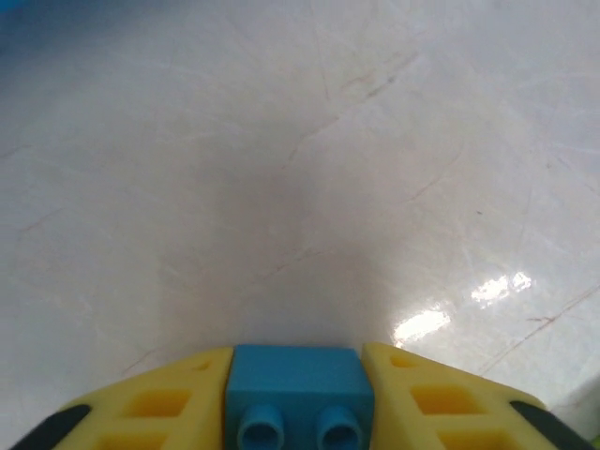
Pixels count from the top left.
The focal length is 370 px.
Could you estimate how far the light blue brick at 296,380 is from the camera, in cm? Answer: Maybe 7.9 centimeters.
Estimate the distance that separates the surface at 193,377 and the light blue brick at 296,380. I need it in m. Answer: Approximately 0.022 meters.
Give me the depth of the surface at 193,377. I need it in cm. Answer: Depth: 7.3 centimeters.
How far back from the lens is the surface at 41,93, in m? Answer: 0.081 meters.
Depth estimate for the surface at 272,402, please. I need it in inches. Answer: About 3.0 inches from the camera.
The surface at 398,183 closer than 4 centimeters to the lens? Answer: No
